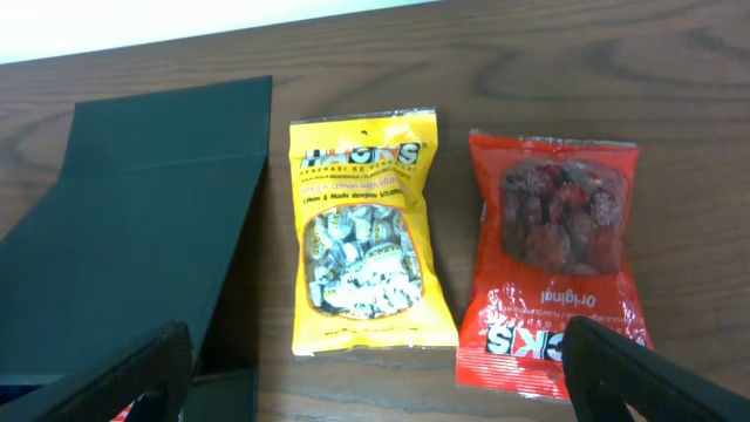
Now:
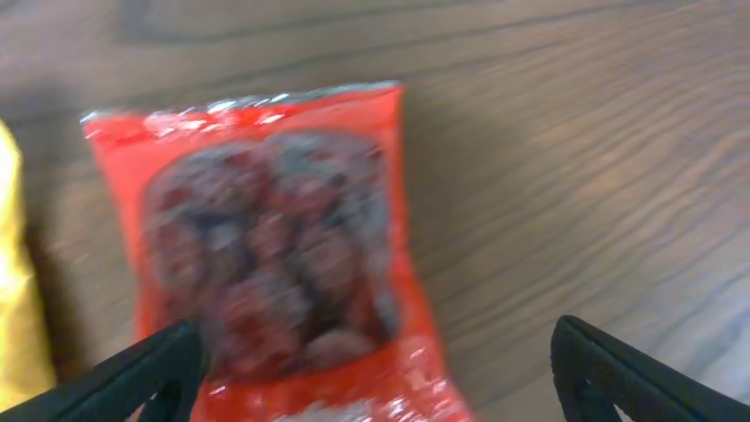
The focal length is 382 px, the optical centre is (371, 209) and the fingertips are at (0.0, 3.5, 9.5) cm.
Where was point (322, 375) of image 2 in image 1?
[574, 278]
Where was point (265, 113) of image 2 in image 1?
[563, 147]
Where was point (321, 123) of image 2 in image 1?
[594, 159]
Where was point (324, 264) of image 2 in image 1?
[582, 229]
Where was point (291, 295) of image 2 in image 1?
[565, 238]
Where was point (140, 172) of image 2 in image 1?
[497, 164]
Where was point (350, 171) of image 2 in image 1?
[605, 187]
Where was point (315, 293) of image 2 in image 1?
[576, 242]
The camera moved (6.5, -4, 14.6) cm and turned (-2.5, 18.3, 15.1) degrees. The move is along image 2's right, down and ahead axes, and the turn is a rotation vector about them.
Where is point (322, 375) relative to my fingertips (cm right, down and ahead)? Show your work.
In image 1: (574, 278)
Lens distortion: small
Without the rotation = (574, 278) rotated by (2.5, -18.3, -15.1) degrees = (444, 220)
Disparity in y = 220 - 375 = -155 px
Pixels from centre = 220 - 209 = 11 px
Depth = (focal length × move down - pixels from centre × move ahead) / disparity = (382 × (-4) - 11 × 14.6) / (-155) = (-1528 - 160.6) / (-155) = -1688.6 / (-155) = 10.9 cm
Right of the camera = (x - centre x) × depth / focal length = (322 - 371) × 10.9 / 382 = -1.4 cm
Down from the camera = (y - centre y) × depth / focal length = (375 - 209) × 10.9 / 382 = 4.7 cm
From the fingertips = (right, down, depth) - fingertips = (-1.4, 4.7, 10.9) - (0.0, 3.5, 9.5) = (-1.4, 1.2, 1.4) cm
Is that point where the fingertips would close? maybe
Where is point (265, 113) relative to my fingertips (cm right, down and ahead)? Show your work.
In image 1: (563, 147)
Lens distortion: small
Without the rotation = (563, 147) rotated by (2.5, -18.3, -15.1) degrees = (407, 107)
Disparity in x = 407 - 265 = 142 px
Pixels from centre = 407 - 371 = 36 px
Depth = (focal length × move right - pixels from centre × move ahead) / disparity = (382 × 6.5 - 36 × 14.6) / 142 = (2483 - 525.6) / 142 = 1957.4 / 142 = 13.8 cm
Right of the camera = (x - centre x) × depth / focal length = (265 - 371) × 13.8 / 382 = -3.8 cm
Down from the camera = (y - centre y) × depth / focal length = (113 - 209) × 13.8 / 382 = -3.5 cm
From the fingertips = (right, down, depth) - fingertips = (-3.8, -3.5, 13.8) - (0.0, 3.5, 9.5) = (-3.8, -7.0, 4.3) cm
Is that point where the fingertips would close? no
